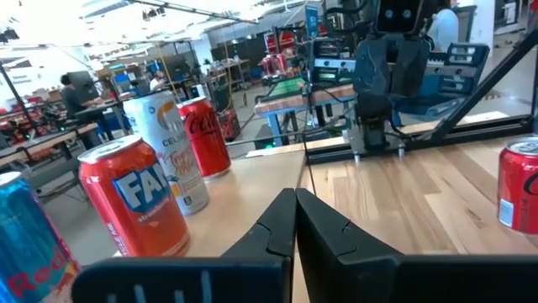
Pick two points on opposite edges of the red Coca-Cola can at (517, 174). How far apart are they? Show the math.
Physical size ≈ 12.6 cm
Edge pixels: (517, 139), (517, 231)
Size in the image = 231 - 139 = 92 px
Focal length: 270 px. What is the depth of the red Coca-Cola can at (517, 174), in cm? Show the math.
Distance from the camera = focal length · physical size / size in the image = 270 · 12.6 / 92 = 37.0 cm
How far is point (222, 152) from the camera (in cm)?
43.8
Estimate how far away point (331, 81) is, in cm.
35.2
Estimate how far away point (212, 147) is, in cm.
42.2
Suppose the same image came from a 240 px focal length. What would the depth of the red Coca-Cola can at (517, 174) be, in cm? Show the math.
Distance from the camera = focal length · physical size / size in the image = 240 · 12.6 / 92 = 32.9 cm
